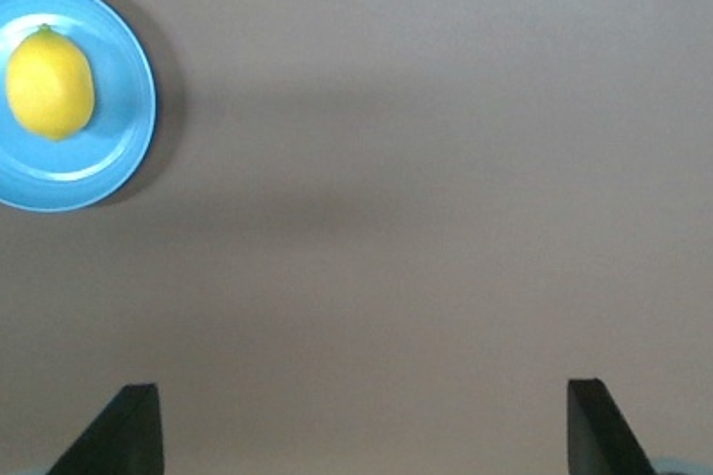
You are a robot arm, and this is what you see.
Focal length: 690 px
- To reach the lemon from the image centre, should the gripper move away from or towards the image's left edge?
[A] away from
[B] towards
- B
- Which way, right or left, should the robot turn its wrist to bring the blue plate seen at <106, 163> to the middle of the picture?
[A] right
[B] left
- B
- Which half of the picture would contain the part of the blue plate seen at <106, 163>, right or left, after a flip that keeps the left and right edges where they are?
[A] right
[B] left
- B
